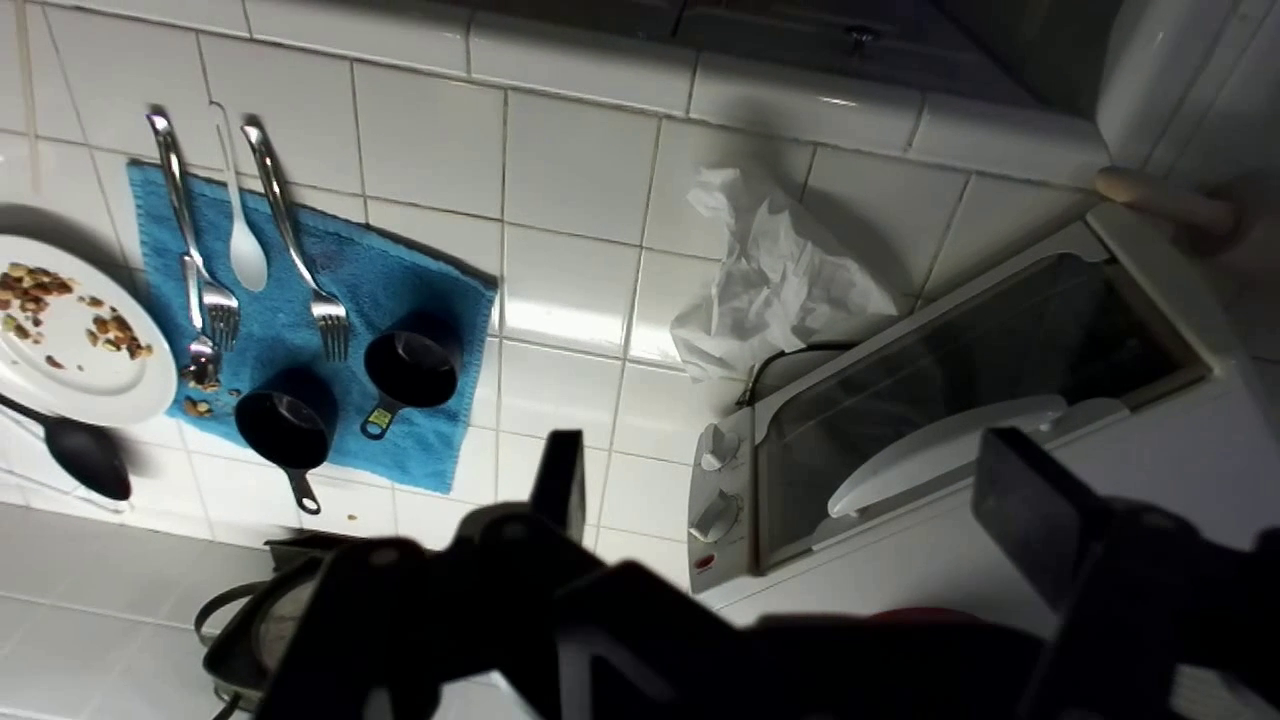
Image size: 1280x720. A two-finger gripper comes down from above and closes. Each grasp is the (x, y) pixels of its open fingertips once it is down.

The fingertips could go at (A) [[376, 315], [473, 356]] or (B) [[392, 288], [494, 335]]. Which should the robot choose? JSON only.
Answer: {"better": "A", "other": "slips"}

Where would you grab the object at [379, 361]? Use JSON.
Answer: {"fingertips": [[379, 319], [471, 370]]}

